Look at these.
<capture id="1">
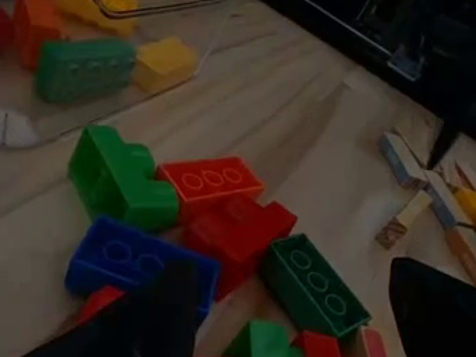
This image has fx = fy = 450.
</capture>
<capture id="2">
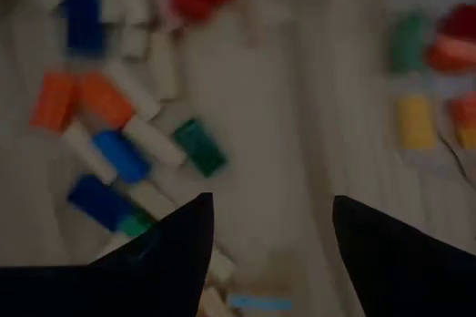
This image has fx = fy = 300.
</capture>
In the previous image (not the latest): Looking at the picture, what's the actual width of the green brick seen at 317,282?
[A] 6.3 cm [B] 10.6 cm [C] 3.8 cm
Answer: [C] 3.8 cm
